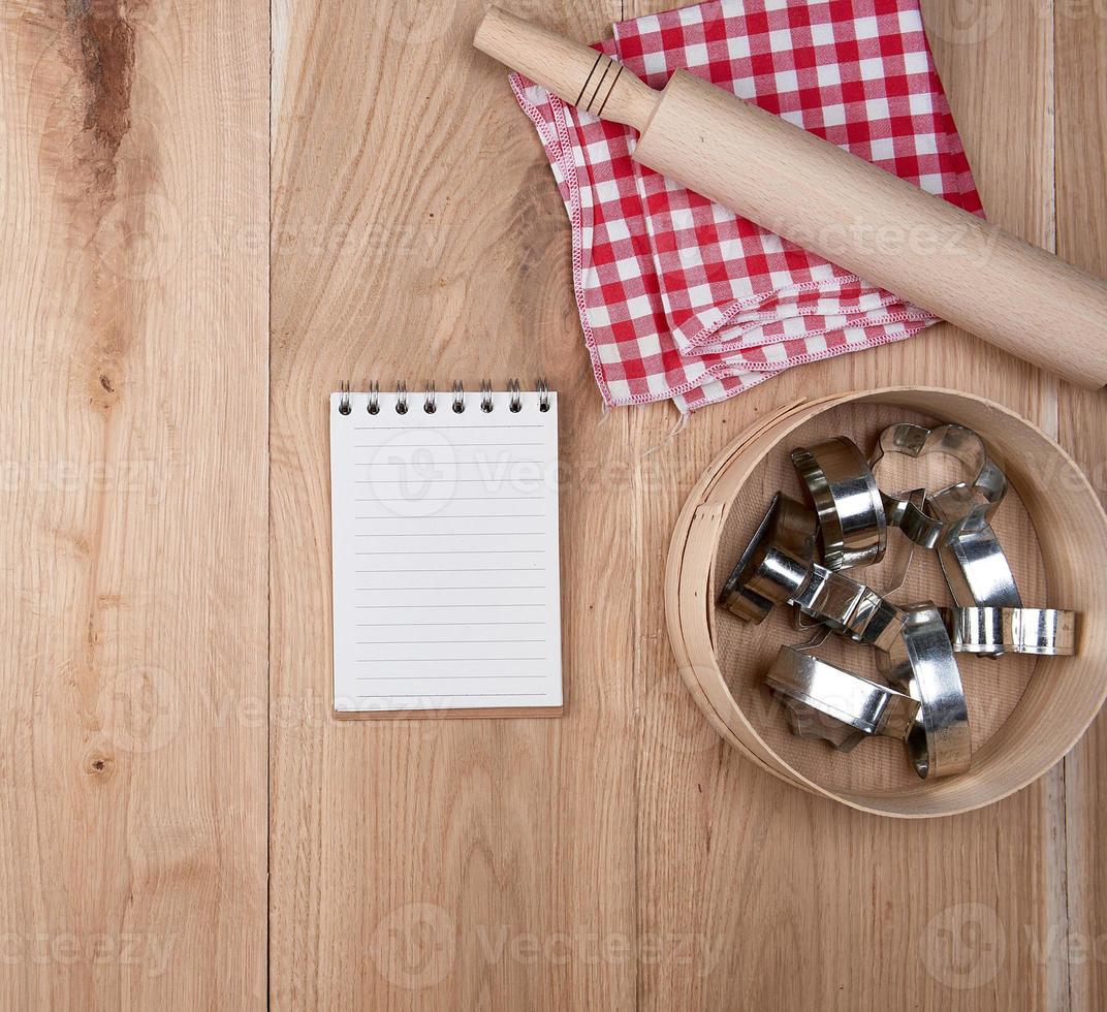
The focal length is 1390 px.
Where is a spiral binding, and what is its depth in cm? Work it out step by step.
Position in the image: (454, 397)
Endpoints: (339, 399), (549, 397)
Apparent size = √((549 - 339)² + (399 - 397)²) = 210 px
Actual size ≈ 9.7 cm
Depth = focal length · actual size / apparent size = 1390 · 9.7 / 210 = 64.2 cm
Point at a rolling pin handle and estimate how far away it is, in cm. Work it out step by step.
Position in the image: (568, 69)
Endpoints: (479, 25), (652, 113)
Apparent size = √((652 - 479)² + (113 - 25)²) = 194 px
Actual size ≈ 8.6 cm
Depth = focal length · actual size / apparent size = 1390 · 8.6 / 194 = 61.6 cm
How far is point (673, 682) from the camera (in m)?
0.654
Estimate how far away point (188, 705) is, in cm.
64.8
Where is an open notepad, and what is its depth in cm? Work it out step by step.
Position in the image: (445, 554)
Endpoints: (441, 394), (447, 716)
Apparent size = √((447 - 441)² + (716 - 394)²) = 322 px
Actual size ≈ 14.9 cm
Depth = focal length · actual size / apparent size = 1390 · 14.9 / 322 = 64.3 cm
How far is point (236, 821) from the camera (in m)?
0.647
